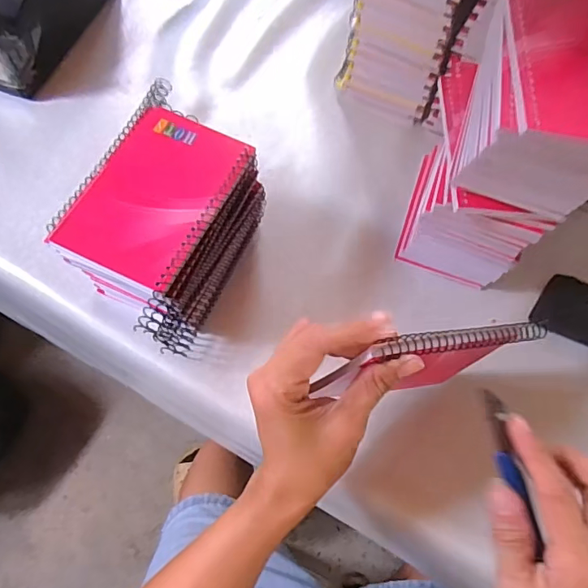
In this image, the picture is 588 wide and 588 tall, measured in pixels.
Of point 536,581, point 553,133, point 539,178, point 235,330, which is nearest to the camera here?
point 536,581

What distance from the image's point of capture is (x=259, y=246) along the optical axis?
0.425 metres

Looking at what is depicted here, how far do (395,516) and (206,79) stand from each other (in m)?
0.450

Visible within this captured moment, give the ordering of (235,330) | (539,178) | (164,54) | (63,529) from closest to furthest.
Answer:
(539,178) → (235,330) → (164,54) → (63,529)

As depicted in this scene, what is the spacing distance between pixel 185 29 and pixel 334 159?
0.760 feet

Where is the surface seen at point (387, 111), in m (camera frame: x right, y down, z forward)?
(0.097, -0.189, 0.519)

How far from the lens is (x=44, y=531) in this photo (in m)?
0.948

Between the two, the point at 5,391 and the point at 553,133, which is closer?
the point at 553,133

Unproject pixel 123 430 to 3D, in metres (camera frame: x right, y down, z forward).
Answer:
(-0.402, 0.324, 1.065)

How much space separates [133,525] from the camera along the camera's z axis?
1002 mm

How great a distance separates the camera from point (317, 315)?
1.324 feet

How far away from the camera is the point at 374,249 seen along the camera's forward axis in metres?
0.434

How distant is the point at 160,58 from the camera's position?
0.512 meters

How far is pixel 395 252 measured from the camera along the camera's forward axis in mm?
430

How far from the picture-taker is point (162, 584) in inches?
10.71

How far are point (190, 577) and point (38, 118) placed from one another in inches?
17.18

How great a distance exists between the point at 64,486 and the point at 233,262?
87.2cm

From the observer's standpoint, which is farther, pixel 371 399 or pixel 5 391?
pixel 5 391

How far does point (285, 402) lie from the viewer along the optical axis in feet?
0.804

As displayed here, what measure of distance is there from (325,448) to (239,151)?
0.210m

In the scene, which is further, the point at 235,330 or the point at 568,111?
the point at 235,330

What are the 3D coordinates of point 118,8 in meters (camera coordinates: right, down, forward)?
(-0.193, -0.307, 0.535)

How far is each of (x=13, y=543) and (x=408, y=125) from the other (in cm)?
108.0
